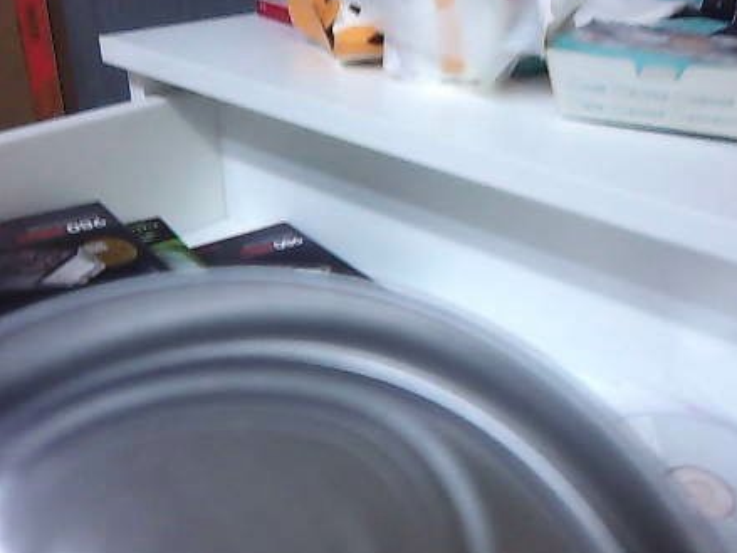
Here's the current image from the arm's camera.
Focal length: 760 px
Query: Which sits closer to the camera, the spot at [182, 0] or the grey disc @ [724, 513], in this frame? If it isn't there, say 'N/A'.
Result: The grey disc @ [724, 513].
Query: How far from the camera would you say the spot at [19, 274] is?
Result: Roughly 17.0 in.
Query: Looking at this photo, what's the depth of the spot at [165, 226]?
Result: Roughly 20.9 in.
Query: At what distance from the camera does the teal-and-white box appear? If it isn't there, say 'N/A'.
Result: Roughly 15.8 in.
